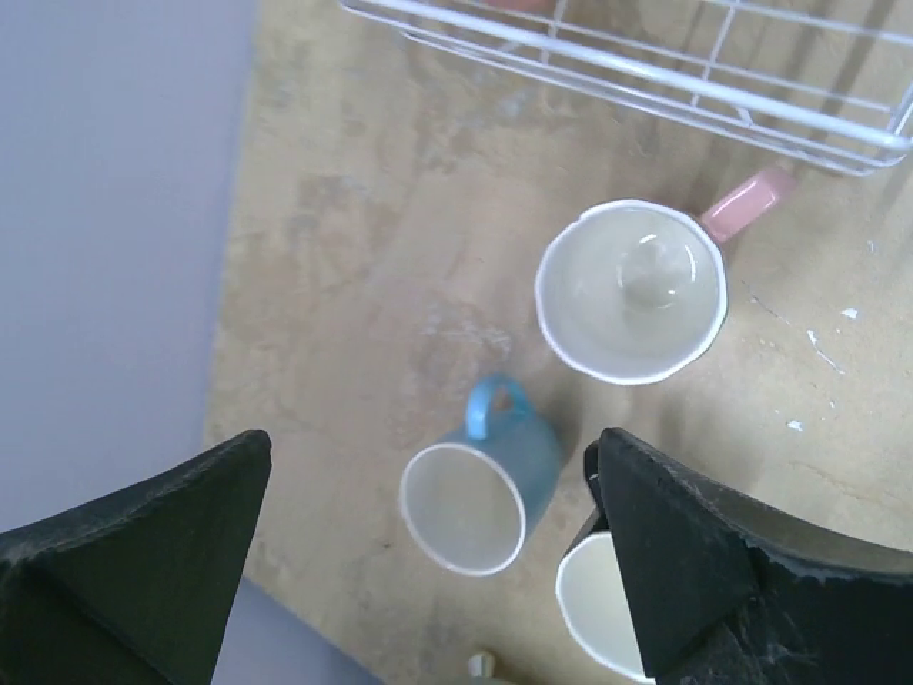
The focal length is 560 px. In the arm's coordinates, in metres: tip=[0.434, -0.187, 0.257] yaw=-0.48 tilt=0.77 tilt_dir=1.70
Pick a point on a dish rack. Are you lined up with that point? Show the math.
Dish rack: pixel (809, 86)
Spot straight below the gripper: (586, 340)
Offset right in the image ≈ 0.085 m
Offset up in the image ≈ 0.128 m
Image right, in the arm's axes = (cos(yaw), sin(yaw)) = (cos(-0.48), sin(-0.48)) = (0.887, -0.462)
Image up, in the arm's axes = (-sin(yaw), cos(yaw)) = (0.462, 0.887)
Move = offset right × image right + offset up × image up = 0.085 × (0.887, -0.462) + 0.128 × (0.462, 0.887) = (0.135, 0.074) m
New position = tip + move = (0.434, -0.187) + (0.135, 0.074) = (0.569, -0.113) m
Length of the move = √(0.135² + 0.074²) = 0.154 m
Lined up (within 0.02 m)? 0.154 ≥ 0.02, so no
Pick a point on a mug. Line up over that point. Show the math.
Mug: pixel (477, 491)
Spot straight below the gripper: (586, 340)
Offset right in the image ≈ -0.079 m
Offset up in the image ≈ -0.118 m
Image right, in the arm's axes = (cos(yaw), sin(yaw)) = (cos(-0.48), sin(-0.48)) = (0.887, -0.462)
Image up, in the arm's axes = (-sin(yaw), cos(yaw)) = (0.462, 0.887)
Move = offset right × image right + offset up × image up = -0.079 × (0.887, -0.462) + (-0.118) × (0.462, 0.887) = (-0.125, -0.068) m
New position = tip + move = (0.434, -0.187) + (-0.125, -0.068) = (0.309, -0.255) m
Length of the move = √((-0.125)² + (-0.068)²) = 0.142 m
Lined up before moving (within 0.02 m)? 0.142 ≥ 0.02, so no
